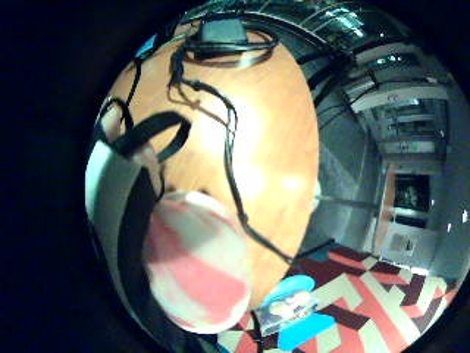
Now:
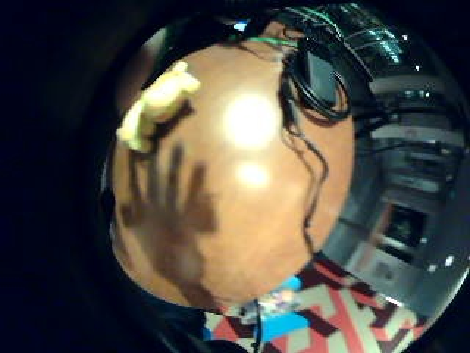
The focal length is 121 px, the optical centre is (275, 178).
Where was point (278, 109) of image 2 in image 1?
[168, 75]
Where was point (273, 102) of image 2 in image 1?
[165, 73]
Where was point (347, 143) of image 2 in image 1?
[292, 83]
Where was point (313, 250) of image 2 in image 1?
[287, 254]
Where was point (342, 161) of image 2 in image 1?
[290, 103]
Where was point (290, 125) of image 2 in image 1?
[181, 80]
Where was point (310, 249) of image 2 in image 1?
[279, 253]
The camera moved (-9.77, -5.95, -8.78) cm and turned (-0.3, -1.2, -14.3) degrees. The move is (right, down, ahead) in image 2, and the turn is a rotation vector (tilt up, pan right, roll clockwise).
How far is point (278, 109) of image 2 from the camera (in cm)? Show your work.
In image 1: (168, 75)
Lens distortion: too large to triangulate
Depth ≈ 15.6 cm
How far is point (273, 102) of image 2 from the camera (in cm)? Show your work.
In image 1: (165, 73)
Lens distortion: too large to triangulate
Depth ≈ 15.1 cm
